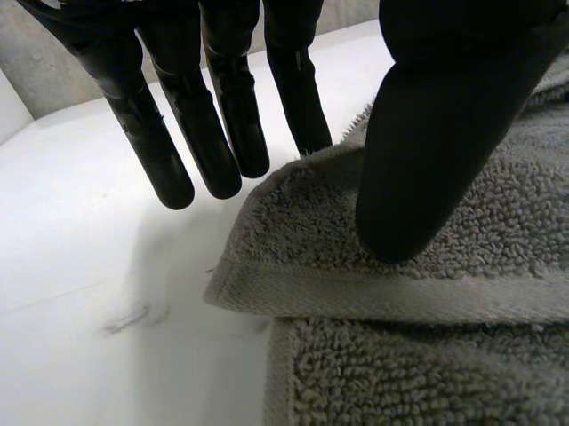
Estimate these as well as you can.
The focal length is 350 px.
Tell me the distance from the viewpoint to point (x=364, y=66). Use cm. No need to be exact. Digits only.
38
Depth estimate for point (x=331, y=62), please. Use cm. No need to be exact. Digits only.
43
Compared with point (x=342, y=21), is point (x=92, y=357) closer to the camera?
Yes.
For this image, is point (x=116, y=413) less than 5.5 cm away from the camera?
No.
